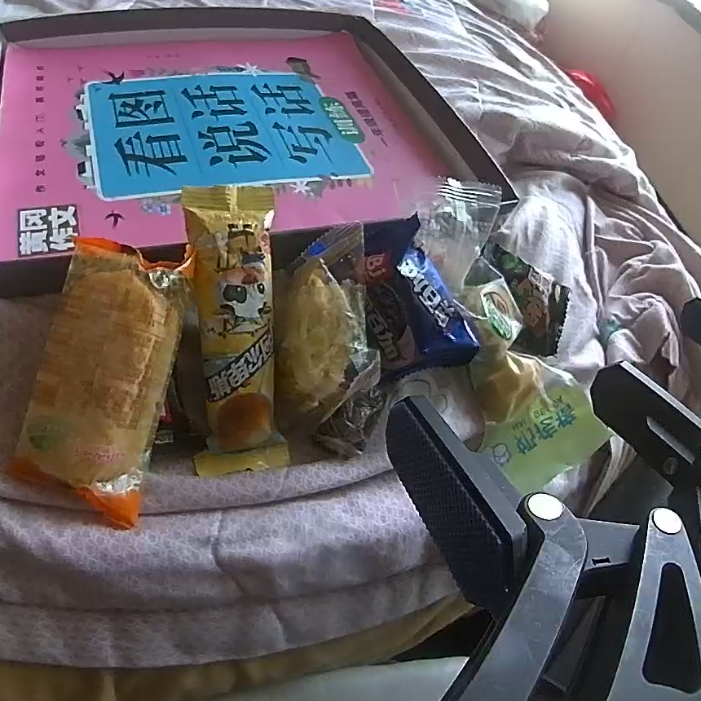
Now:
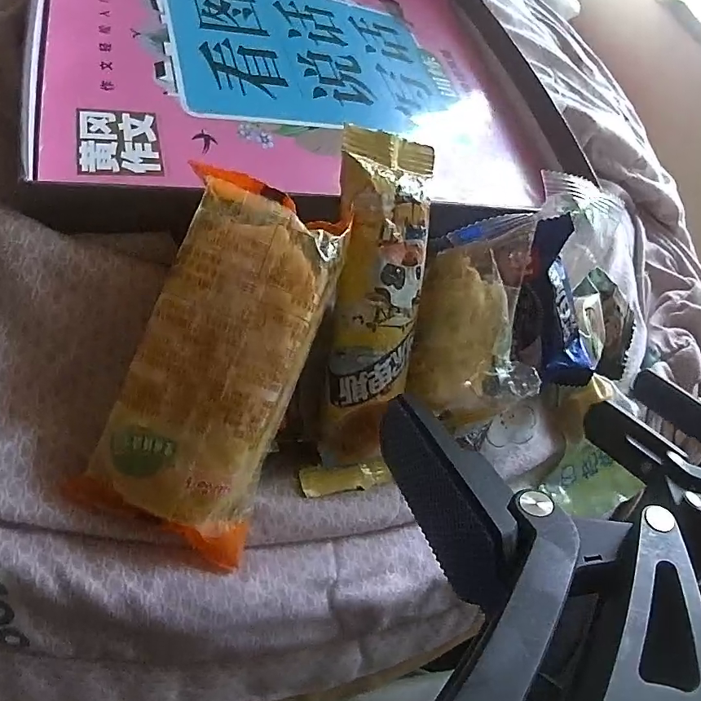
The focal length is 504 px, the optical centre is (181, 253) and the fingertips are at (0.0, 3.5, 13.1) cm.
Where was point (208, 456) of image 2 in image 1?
[88, 432]
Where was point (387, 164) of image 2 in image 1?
[225, 209]
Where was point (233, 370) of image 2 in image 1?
[99, 371]
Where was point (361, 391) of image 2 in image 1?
[224, 387]
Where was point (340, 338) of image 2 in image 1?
[203, 348]
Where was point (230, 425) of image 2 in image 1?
[100, 409]
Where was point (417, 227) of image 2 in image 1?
[254, 252]
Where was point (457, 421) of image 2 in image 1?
[327, 406]
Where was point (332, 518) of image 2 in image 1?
[215, 490]
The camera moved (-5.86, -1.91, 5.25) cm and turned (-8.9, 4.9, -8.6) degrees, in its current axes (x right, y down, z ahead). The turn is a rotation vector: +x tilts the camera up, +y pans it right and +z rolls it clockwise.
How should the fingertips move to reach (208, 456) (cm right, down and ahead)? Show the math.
Same point in image 1: (88, 432)
Lens distortion: small
Corrected for the turn = (88, 432) rotated by (8.9, -4.9, 8.6) degrees = (28, 332)
Parallax in x = 28 - 208 = -180 px
Pixels from centre = 28 - 181 = -153 px
Depth = (focal length * move right - pixels from centre * move ahead) / parallax = (504 * (-5.86) - (-153) * 5.25) / (-180) = (-2953.44 - (-803.25)) / (-180) = -2150.19 / (-180) = 11.9 cm
Right of the camera ~ 0.7 cm
Down from the camera ~ 5.1 cm
From the fingertips = (right, down, depth) - fingertips = (0.7, 5.1, 11.9) - (0.0, 3.5, 13.1) = (0.7, 1.6, -1.2) cm
Between the fingers? maybe
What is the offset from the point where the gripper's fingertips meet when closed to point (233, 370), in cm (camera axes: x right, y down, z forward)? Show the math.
Same point in image 1: (99, 371)
Lens distortion: small
Corrected for the turn = (99, 371) rotated by (8.9, -4.9, 8.6) degrees = (45, 276)
Parallax in x = 45 - 233 = -188 px
Pixels from centre = 45 - 181 = -136 px
Depth = (focal length * move right - pixels from centre * move ahead) / parallax = (504 * (-5.86) - (-136) * 5.25) / (-188) = (-2953.44 - (-714)) / (-188) = -2239.44 / (-188) = 11.9 cm
Right of the camera = (x - centre x) * depth / focal length = (233 - 181) * 11.9 / 504 = 1.2 cm
Down from the camera = (y - centre y) * depth / focal length = (370 - 253) * 11.9 / 504 = 2.8 cm
From the fingertips = (right, down, depth) - fingertips = (1.2, 2.8, 11.9) - (0.0, 3.5, 13.1) = (1.2, -0.7, -1.2) cm
Between the fingers? yes
